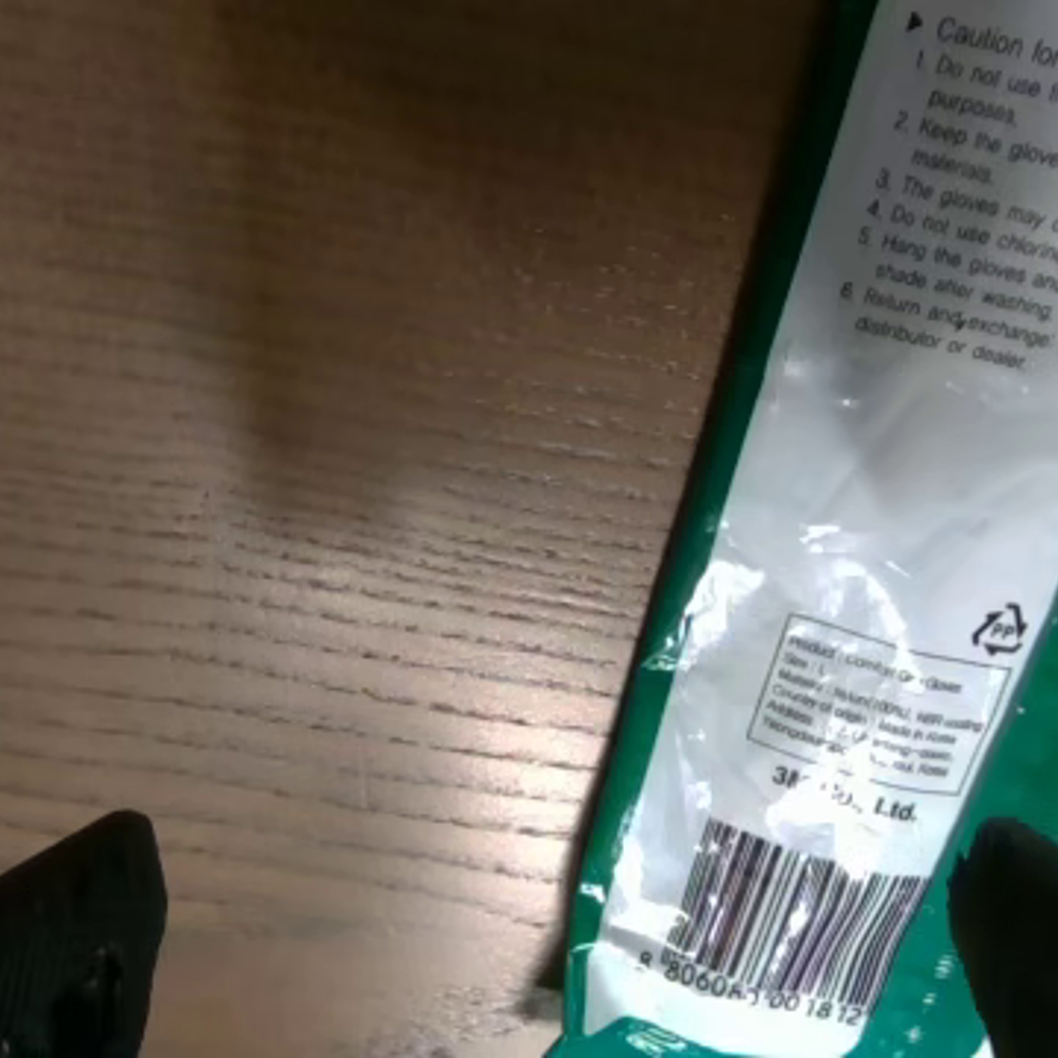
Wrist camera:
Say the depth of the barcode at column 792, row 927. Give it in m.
0.152
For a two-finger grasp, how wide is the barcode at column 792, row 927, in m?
0.034
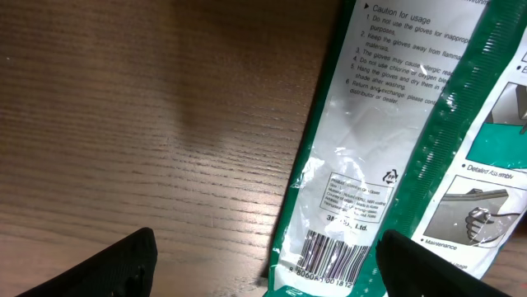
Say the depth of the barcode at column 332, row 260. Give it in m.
0.152
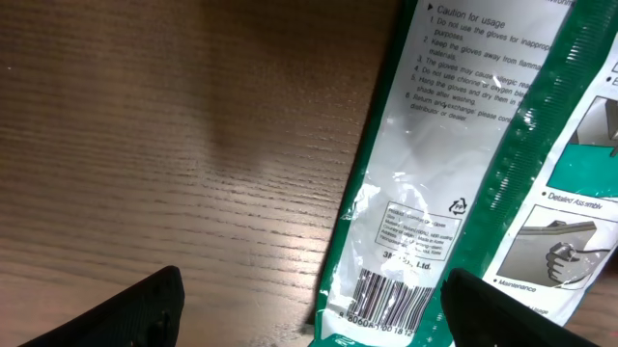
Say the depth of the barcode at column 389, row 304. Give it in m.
0.152
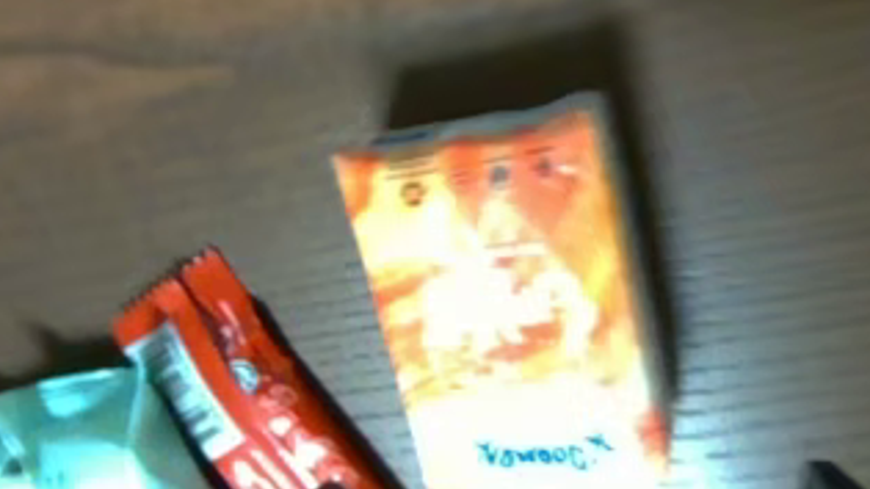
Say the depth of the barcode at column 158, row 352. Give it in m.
0.205
